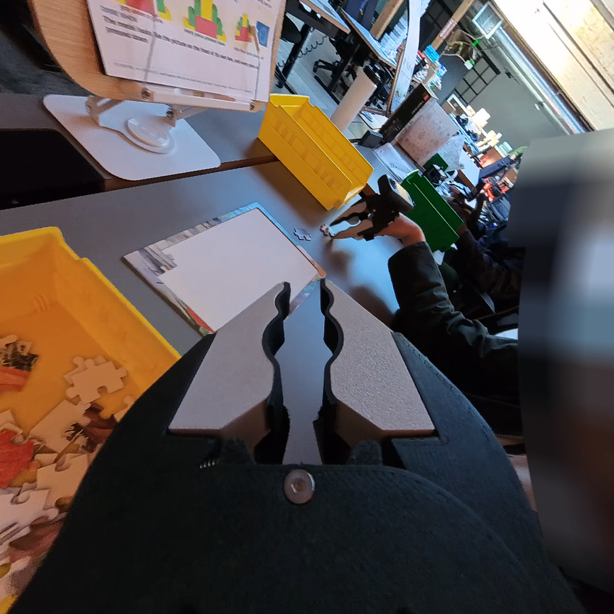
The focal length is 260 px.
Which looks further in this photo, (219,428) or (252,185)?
(252,185)

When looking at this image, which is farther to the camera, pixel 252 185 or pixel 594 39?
pixel 594 39

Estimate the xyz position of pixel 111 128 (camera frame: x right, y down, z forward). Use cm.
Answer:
(-31.4, -28.6, 41.3)

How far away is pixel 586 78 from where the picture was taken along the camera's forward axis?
4.494 m

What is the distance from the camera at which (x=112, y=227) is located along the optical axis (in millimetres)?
347

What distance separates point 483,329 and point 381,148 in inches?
40.93

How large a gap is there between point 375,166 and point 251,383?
121.0 cm

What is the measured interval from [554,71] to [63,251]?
25.262ft

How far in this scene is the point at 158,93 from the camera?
0.306m

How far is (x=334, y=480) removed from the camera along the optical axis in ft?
0.167

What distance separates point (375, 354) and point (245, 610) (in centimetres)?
6.4

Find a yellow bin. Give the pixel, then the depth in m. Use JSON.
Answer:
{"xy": [99, 299], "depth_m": 0.230}

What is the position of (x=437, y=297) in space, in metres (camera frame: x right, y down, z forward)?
(0.287, -0.020, 0.565)

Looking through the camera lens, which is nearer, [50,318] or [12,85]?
[50,318]

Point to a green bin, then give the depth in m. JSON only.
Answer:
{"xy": [432, 212], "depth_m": 0.890}

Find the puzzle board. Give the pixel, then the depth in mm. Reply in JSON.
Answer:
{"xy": [232, 259], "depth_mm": 439}

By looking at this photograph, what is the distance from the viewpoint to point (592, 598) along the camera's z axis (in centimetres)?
22.8

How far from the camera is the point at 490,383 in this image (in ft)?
1.493

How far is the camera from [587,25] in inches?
164.87

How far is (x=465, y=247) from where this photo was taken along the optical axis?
1121 mm
